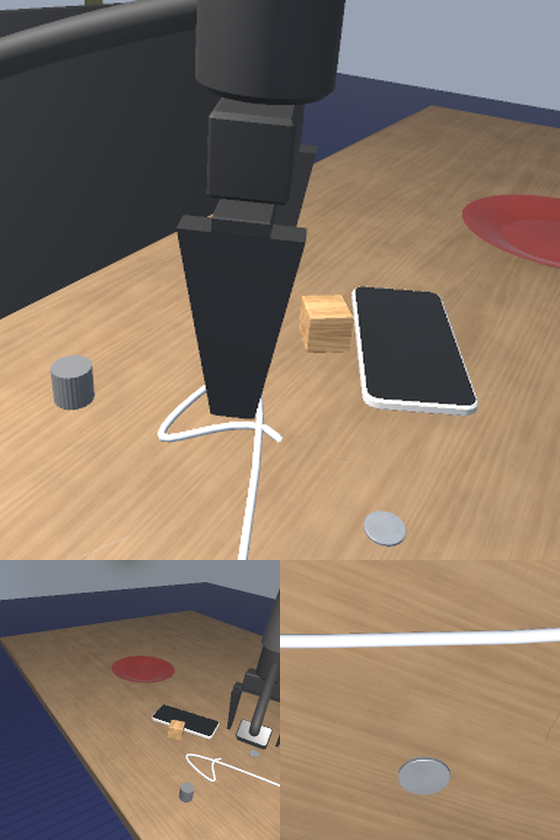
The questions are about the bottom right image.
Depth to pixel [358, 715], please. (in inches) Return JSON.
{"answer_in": 9.6}
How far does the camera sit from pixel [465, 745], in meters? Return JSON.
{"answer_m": 0.255}
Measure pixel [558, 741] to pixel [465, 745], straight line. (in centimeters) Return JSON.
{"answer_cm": 3.8}
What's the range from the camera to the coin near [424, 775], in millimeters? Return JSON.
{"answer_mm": 264}
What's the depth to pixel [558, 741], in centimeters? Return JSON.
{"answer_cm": 25.5}
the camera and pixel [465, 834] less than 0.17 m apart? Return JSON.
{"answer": false}
